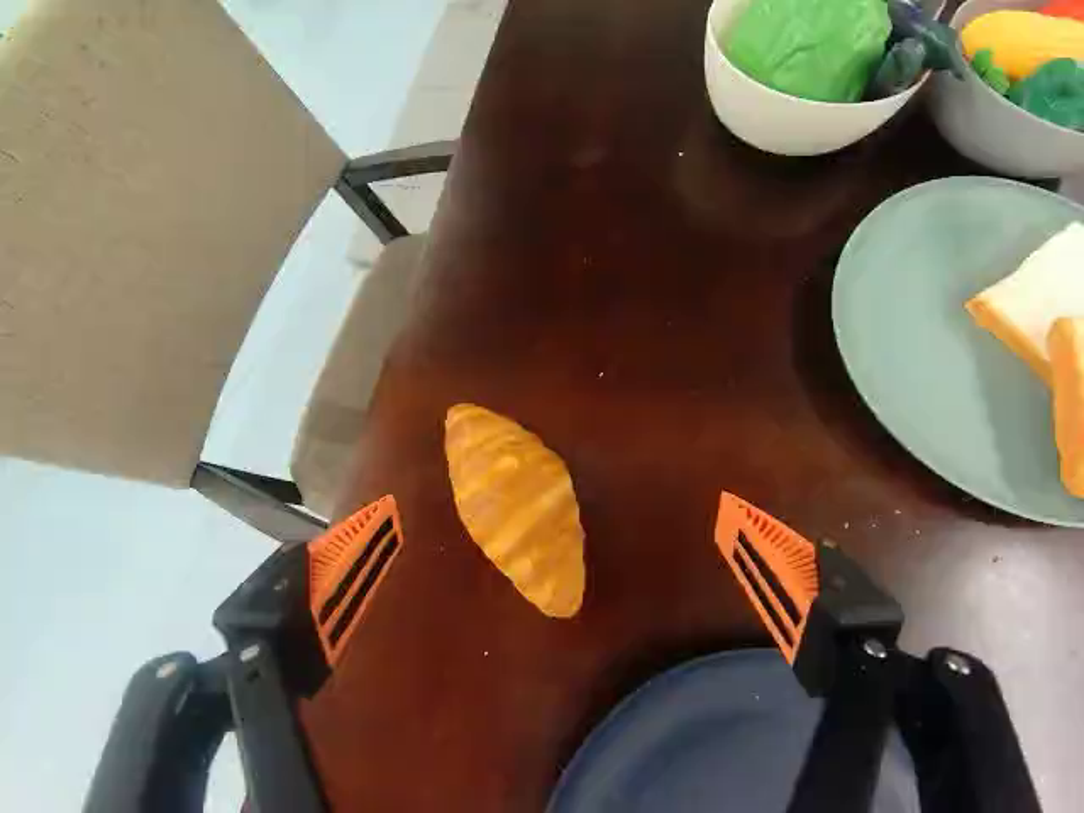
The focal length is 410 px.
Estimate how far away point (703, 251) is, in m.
0.312
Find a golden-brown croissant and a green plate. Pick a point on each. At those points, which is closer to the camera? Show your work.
Golden-brown croissant: at (514, 492), depth ≈ 22.3 cm
Green plate: at (957, 398), depth ≈ 25.8 cm
Comparison: 22.3 < 25.8
Closer: golden-brown croissant
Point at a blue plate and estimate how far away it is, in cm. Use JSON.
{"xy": [713, 735], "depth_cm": 21.0}
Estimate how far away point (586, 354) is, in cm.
29.3
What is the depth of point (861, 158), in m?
0.326
